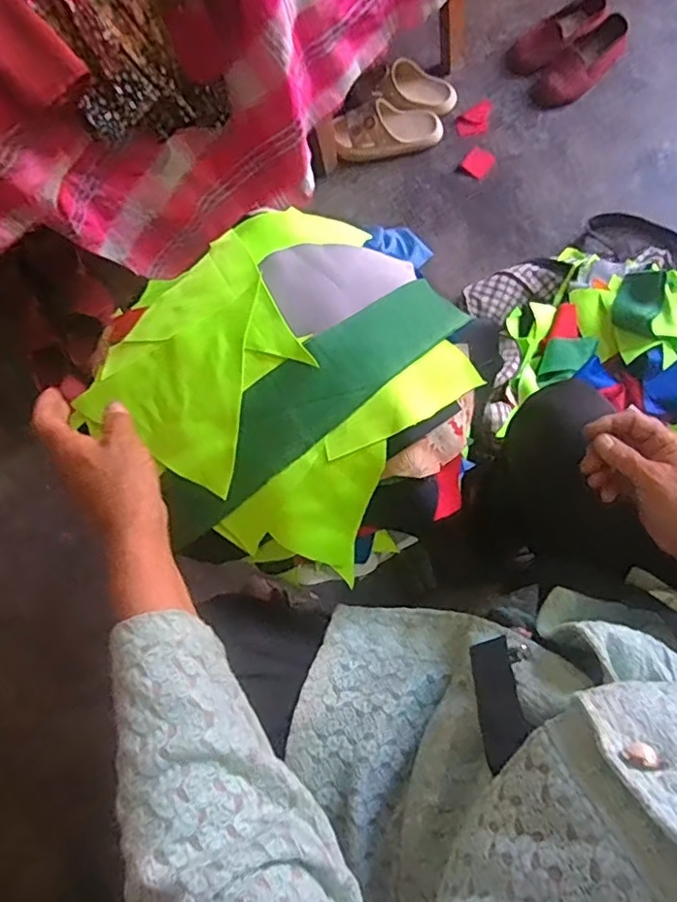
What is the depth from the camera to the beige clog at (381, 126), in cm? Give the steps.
Edge pixels: (333, 140), (441, 119)
Physical size across the view ≈ 21.1 cm
Apparent size = sqrt((441 - 333)^2 + (140 - 119)^2) = 110 px
Focal length ≈ 590 px
Depth = focal length * physical size / apparent size = 590 * 21.1 / 110 = 113.2 cm
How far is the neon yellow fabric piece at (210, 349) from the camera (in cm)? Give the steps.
Edge pixels: (229, 233), (101, 423)
Physical size across the view ≈ 20.5 cm
Apparent size = sqrt((229 - 101)^2 + (423 - 233)^2) = 229 px
Depth = focal length * physical size / apparent size = 590 * 20.5 / 229 = 52.8 cm
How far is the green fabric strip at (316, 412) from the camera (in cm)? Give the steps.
Edge pixels: (195, 558), (451, 303)
Physical size across the view ≈ 32.1 cm
Apparent size = sqrt((451 - 195)^2 + (558 - 303)^2) = 361 px
Depth = focal length * physical size / apparent size = 590 * 32.1 / 361 = 52.5 cm
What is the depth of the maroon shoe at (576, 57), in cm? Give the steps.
Edge pixels: (534, 103), (628, 24)
Physical size across the view ≈ 23.8 cm
Apparent size = sqrt((628 - 534)^2 + (103 - 24)^2) = 123 px
Depth = focal length * physical size / apparent size = 590 * 23.8 / 123 = 114.2 cm
